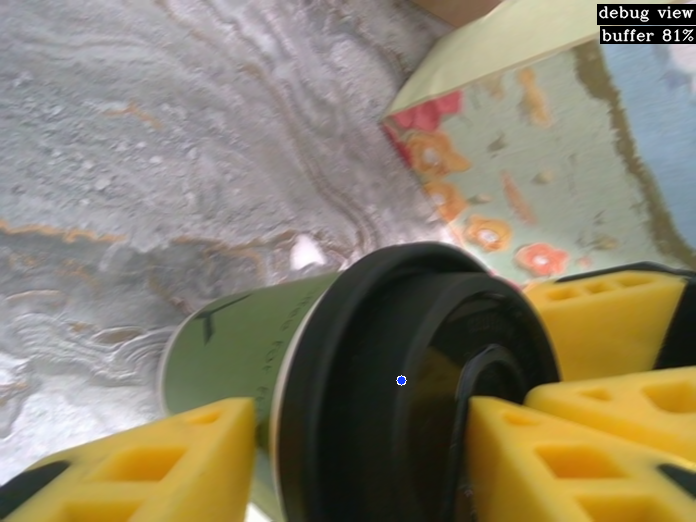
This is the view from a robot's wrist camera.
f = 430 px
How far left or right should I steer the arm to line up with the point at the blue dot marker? 0.8 centimeters right.
